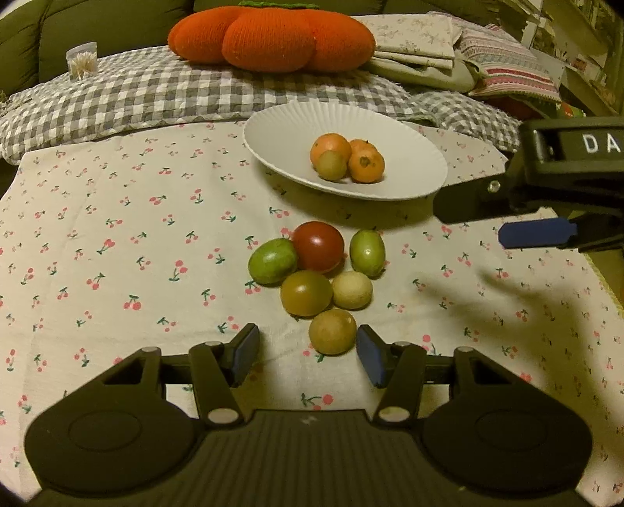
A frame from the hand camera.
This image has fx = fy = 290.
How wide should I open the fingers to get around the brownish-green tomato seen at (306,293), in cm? 3.1
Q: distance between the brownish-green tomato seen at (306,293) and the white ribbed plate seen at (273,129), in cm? 20.5
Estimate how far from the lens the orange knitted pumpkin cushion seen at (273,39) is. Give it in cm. 29.5
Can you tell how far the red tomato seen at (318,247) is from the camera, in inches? 7.5
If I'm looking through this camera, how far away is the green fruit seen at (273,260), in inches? 7.1
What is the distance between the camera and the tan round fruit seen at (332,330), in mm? 153
